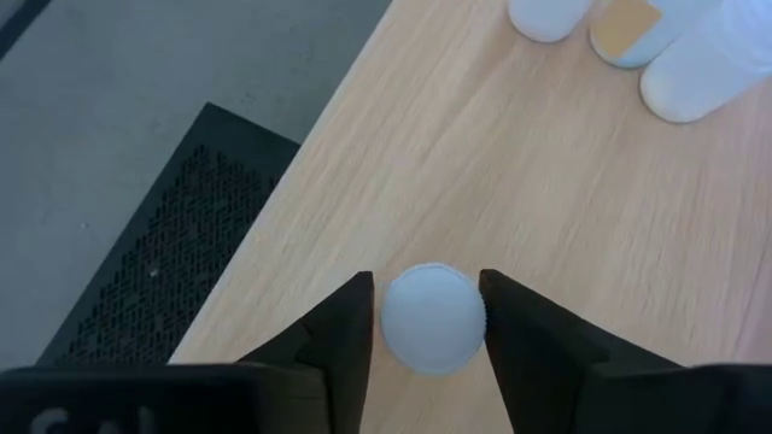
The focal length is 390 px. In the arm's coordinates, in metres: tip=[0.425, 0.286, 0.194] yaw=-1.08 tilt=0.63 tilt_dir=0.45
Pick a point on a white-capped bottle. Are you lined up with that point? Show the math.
White-capped bottle: at (433, 316)
Going straight down, the gripper lands at: (425, 289)
Offset right in the image ≈ -0.001 m
Offset up in the image ≈ -0.008 m
Image right, in the arm's axes = (cos(yaw), sin(yaw)) = (cos(-1.08), sin(-1.08)) = (0.471, -0.882)
Image up, in the arm's axes = (-sin(yaw), cos(yaw)) = (0.882, 0.471)
Move = offset right × image right + offset up × image up = -0.001 × (0.471, -0.882) + (-0.008) × (0.882, 0.471) = (-0.008, -0.003) m
Target = tip + move = (0.425, 0.286) + (-0.008, -0.003) = (0.417, 0.283) m
Distance to move = √((-0.008)² + (-0.003)²) = 0.009 m
Lined up (within 0.02 m)? 0.009 < 0.02, so yes
